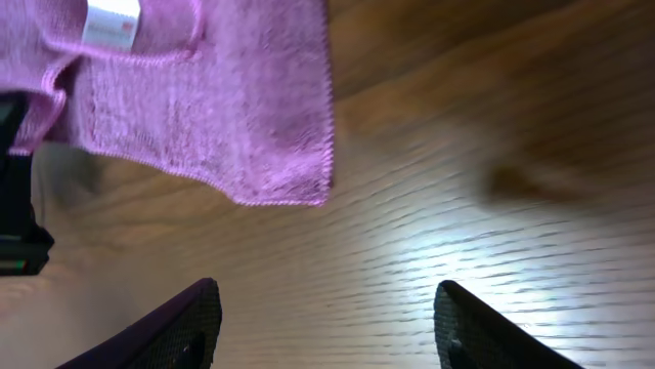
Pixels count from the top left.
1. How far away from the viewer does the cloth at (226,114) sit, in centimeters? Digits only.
15.3
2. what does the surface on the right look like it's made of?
It looks like brown wood with a visible grain.
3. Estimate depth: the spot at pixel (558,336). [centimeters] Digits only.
11.3
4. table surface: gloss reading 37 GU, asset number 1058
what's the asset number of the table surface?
The table surface's asset number is 1058.
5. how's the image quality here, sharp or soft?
Soft and a bit blurry
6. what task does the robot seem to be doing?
Possibly folding or moving a towel
